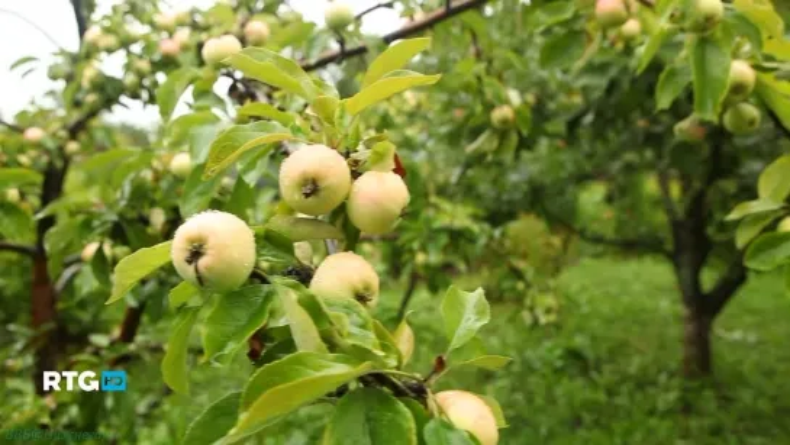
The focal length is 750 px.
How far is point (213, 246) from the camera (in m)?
0.529
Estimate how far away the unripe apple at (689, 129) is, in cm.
149.0
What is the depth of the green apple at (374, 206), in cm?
58.3
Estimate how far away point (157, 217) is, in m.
1.269
